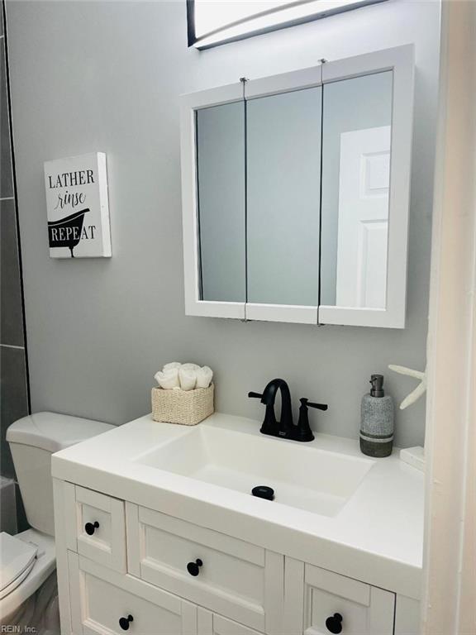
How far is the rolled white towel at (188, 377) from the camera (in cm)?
144.5
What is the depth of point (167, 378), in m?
1.45
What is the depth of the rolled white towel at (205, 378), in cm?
145.9
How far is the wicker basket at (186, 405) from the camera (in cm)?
143.1
